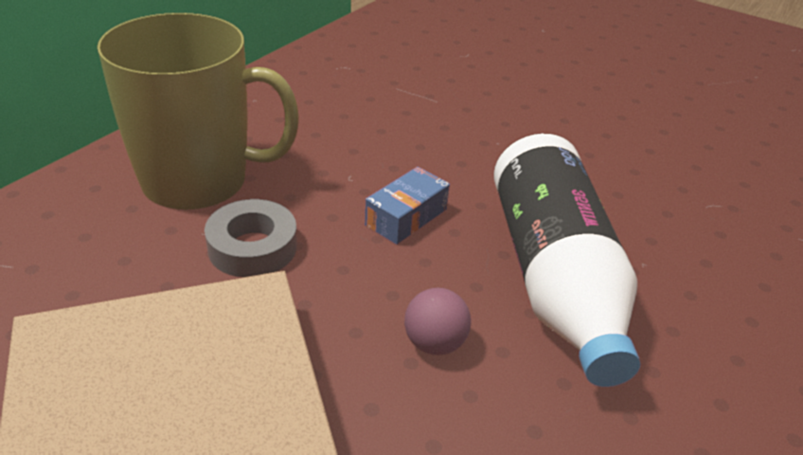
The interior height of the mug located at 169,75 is 11 cm.
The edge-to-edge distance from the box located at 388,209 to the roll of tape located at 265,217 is 5 cm.
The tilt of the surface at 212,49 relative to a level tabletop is 89°.
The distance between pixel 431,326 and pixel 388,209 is 12 cm.
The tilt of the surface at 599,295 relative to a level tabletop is 27°.
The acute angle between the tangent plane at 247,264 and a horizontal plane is 90°.
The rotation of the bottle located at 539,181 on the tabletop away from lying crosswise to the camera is 86°.
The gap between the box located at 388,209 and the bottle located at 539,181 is 3 cm.
